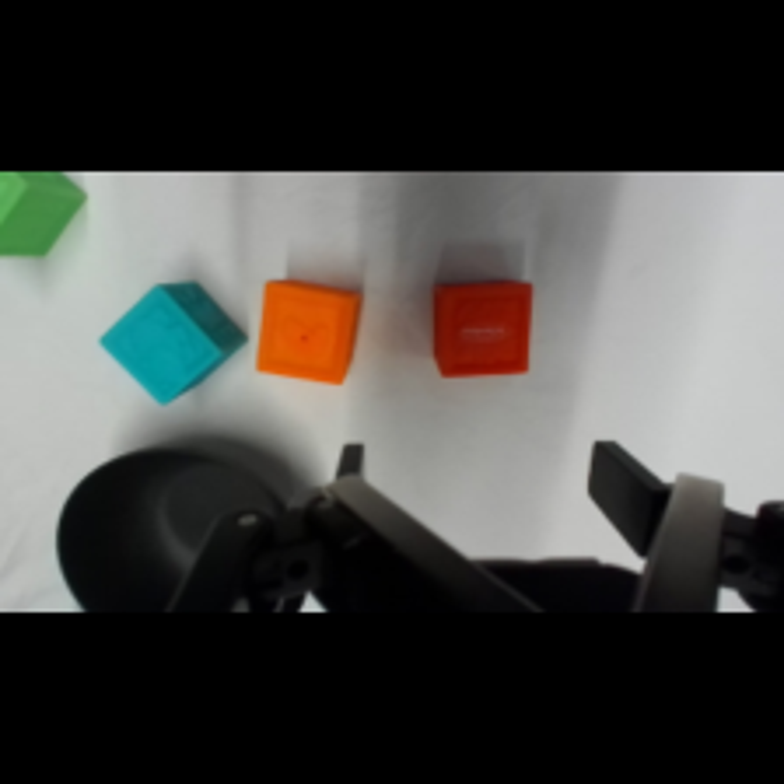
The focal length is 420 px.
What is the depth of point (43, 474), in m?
0.339
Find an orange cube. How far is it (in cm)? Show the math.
Location: (309, 334)
Edge pixels: (264, 324), (351, 339)
Size in pixels = √((351 − 264)² + (339 − 324)²) = 88 px
True size ≈ 5.3 cm
Distance = focal length × true size / size in pixels = 420 × 5.3 / 88 = 25.3 cm
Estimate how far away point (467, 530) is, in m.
0.349
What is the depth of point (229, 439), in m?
0.330
